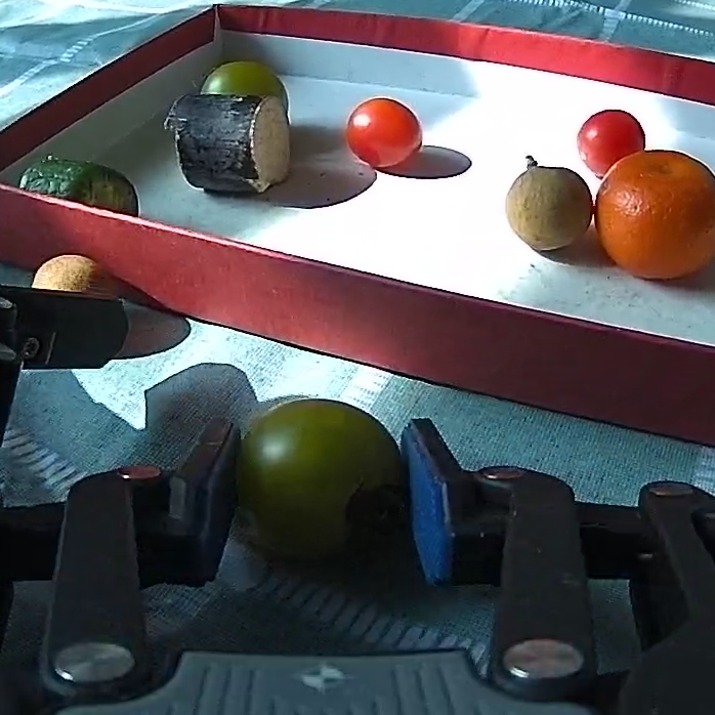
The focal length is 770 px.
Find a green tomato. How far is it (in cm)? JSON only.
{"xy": [313, 456], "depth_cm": 12.8}
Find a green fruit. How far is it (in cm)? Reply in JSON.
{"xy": [91, 183], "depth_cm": 23.3}
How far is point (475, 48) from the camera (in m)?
0.33
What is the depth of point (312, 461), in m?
0.13
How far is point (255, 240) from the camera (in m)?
0.25
